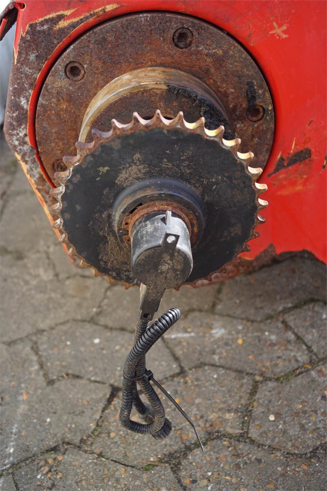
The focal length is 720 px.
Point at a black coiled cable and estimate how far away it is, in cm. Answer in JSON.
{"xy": [145, 386], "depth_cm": 86.7}
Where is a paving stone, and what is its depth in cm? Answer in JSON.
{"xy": [195, 400], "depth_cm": 101.9}
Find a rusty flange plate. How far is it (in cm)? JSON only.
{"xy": [144, 53], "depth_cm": 90.0}
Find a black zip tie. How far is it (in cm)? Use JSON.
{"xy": [183, 413], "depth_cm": 92.1}
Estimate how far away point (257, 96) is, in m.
0.922
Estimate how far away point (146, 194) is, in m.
0.803
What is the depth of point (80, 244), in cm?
86.5
